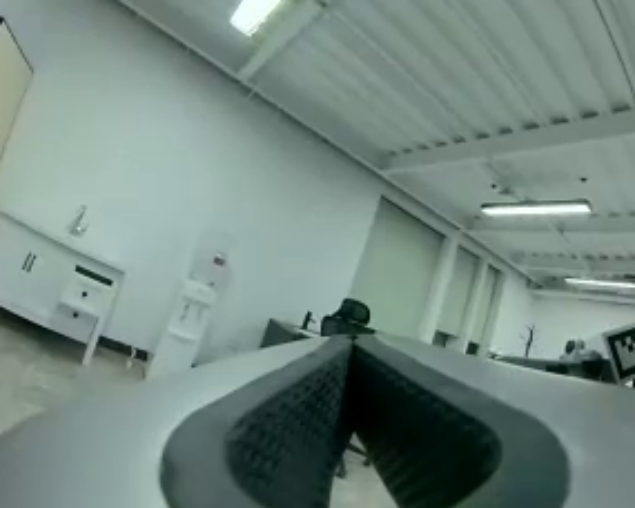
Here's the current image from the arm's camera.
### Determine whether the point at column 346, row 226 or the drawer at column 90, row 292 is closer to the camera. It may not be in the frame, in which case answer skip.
The drawer at column 90, row 292

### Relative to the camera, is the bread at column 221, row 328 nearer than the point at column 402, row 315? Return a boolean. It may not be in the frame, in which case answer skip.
skip

